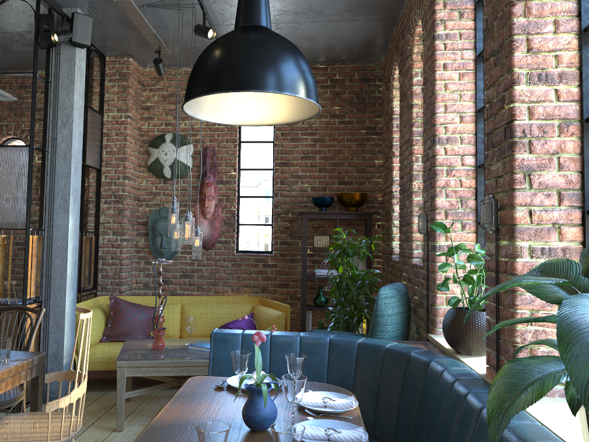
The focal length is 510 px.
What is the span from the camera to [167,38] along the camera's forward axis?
4.91 m

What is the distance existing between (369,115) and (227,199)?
178 centimetres

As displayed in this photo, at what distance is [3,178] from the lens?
3.91m

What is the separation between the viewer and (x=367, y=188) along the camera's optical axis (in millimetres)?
5585

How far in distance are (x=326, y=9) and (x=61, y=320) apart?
3.41 metres

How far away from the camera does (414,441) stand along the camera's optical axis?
248cm

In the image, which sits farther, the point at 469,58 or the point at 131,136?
the point at 131,136

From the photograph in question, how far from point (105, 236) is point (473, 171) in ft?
12.2

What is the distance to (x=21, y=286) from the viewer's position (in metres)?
5.65

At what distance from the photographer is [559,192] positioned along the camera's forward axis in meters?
2.03

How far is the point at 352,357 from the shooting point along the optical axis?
2926mm

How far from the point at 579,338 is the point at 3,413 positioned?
4.07 metres

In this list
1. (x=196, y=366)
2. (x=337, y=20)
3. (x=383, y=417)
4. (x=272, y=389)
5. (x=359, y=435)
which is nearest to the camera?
(x=359, y=435)

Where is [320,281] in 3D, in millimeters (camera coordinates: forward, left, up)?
(5561, -276, -647)

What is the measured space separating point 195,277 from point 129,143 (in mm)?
1621

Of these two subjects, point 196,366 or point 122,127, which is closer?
point 196,366

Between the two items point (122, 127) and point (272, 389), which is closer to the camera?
point (272, 389)

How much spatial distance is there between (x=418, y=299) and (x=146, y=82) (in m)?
3.88

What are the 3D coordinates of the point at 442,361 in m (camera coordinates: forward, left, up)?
(2.51, -0.69, -0.66)

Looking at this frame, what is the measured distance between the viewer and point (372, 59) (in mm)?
5574

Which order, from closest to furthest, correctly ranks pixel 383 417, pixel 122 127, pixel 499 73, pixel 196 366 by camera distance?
pixel 499 73 < pixel 383 417 < pixel 196 366 < pixel 122 127

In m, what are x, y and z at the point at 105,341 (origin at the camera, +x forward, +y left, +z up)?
(4.70, 1.76, -1.13)

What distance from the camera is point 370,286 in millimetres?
4582
